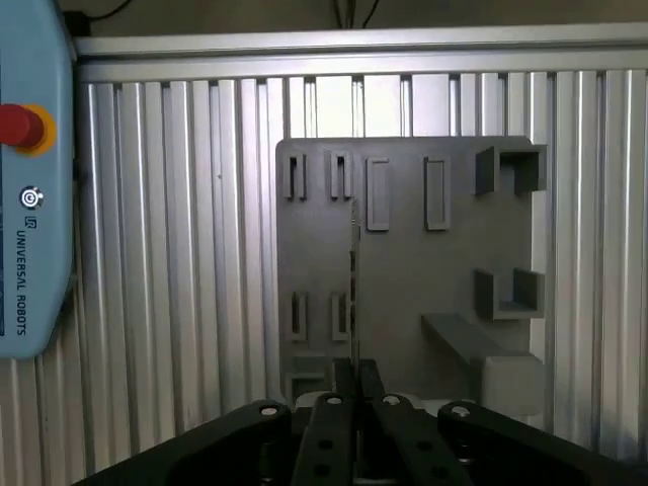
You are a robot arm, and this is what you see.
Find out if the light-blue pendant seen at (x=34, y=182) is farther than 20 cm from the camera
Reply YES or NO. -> YES.
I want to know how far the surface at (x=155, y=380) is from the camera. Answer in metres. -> I'd estimate 0.339 m.
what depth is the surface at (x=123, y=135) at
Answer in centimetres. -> Somewhere near 33.7 cm.
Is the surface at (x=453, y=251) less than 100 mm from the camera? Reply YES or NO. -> NO.
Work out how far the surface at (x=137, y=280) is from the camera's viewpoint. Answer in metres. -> Around 0.336 m.
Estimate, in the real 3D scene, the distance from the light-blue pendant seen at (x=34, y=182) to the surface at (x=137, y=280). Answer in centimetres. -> Straight line: 10.4 cm.
